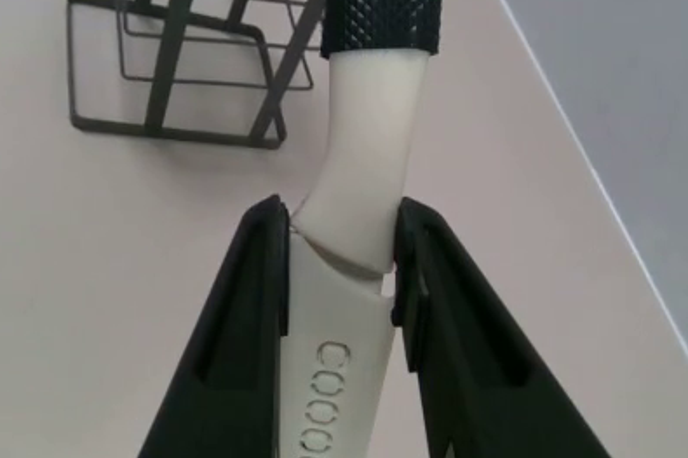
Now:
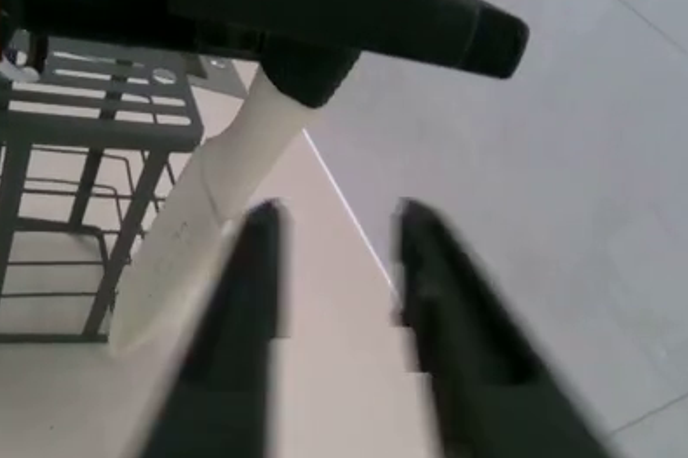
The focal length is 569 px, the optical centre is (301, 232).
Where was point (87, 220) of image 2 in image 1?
[247, 20]
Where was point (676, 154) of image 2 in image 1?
out of view
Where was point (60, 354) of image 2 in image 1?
[227, 157]
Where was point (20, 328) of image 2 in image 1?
[187, 126]
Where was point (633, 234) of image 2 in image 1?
out of view
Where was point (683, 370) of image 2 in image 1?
out of view
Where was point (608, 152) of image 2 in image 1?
out of view
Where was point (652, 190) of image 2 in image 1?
out of view
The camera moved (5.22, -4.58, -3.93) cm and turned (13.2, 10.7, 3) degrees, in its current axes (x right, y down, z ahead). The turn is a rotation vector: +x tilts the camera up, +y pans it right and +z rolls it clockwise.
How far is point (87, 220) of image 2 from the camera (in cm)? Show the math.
Match in image 1: (247, 20)
Lens distortion: small
Without the rotation = (247, 20) rotated by (-13.2, -10.7, -3) degrees = (135, 161)
Shift in y = 161 - 220 = -59 px
Pixels from centre = 161 - 232 = -71 px
Depth = (focal length · move down - pixels from centre · move ahead) / shift = (569 · (-4.58) - (-71) · (-3.93)) / (-59) = (-2606.02 - 279.03) / (-59) = -2885.05 / (-59) = 48.9 cm
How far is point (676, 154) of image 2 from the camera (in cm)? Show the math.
Match in image 1: out of view, so can't triangulate
Depth ≈ 46.3 cm
